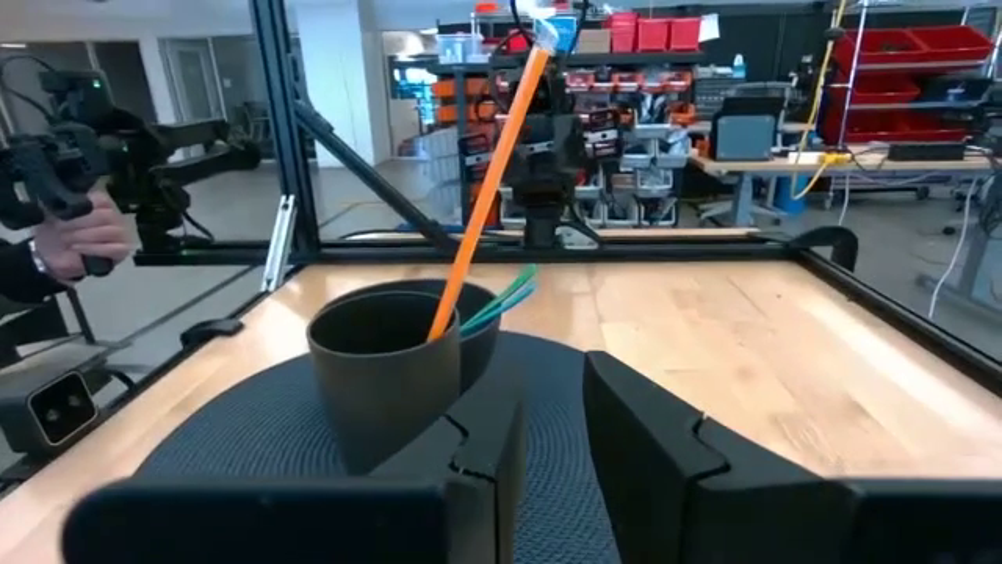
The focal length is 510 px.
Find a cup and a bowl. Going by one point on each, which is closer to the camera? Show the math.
Cup: pixel (387, 375), depth: about 23.1 cm
Bowl: pixel (478, 343), depth: about 36.8 cm
Comparison: 23.1 < 36.8
Answer: cup
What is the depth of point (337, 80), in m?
4.965
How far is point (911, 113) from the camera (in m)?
3.623
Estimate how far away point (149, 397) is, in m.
0.441
